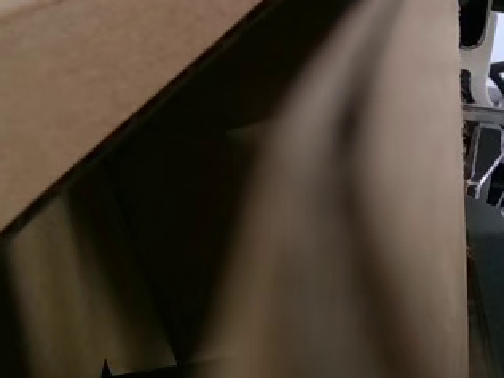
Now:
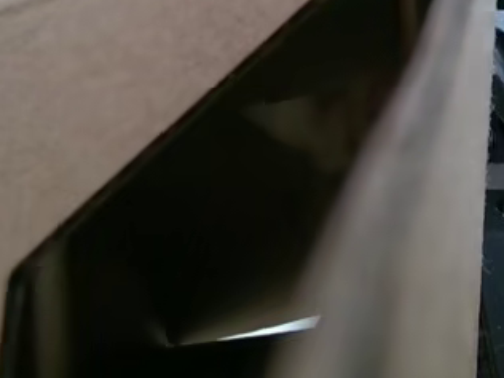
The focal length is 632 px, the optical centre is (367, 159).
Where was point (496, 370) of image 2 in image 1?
on the gripper
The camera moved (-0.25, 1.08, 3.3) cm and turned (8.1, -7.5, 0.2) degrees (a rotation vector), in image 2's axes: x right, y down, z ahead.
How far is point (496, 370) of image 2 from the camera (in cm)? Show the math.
Match in image 1: it moves with the camera, so can't triangulate
Depth: about 6.7 cm
